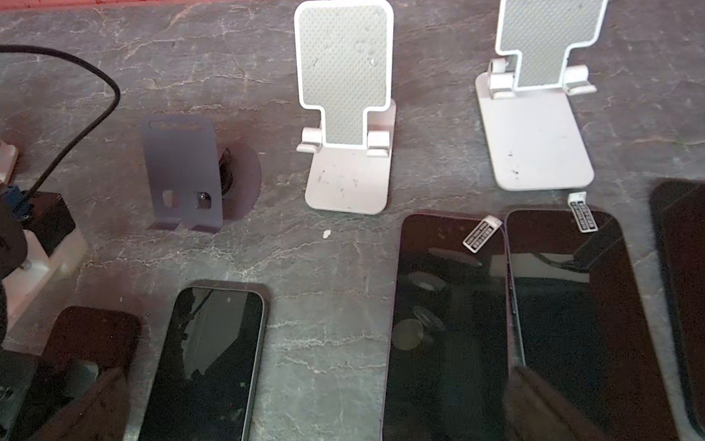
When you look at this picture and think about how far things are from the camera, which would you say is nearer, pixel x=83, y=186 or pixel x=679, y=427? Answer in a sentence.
That's pixel x=679, y=427.
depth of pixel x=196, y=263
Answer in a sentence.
The camera is 12.0 inches from pixel x=196, y=263.
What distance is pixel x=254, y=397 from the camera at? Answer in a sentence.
Its depth is about 10.3 inches.
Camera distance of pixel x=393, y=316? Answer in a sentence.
It's about 10.5 inches away.
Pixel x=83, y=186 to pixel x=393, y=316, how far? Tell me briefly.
~12.2 inches
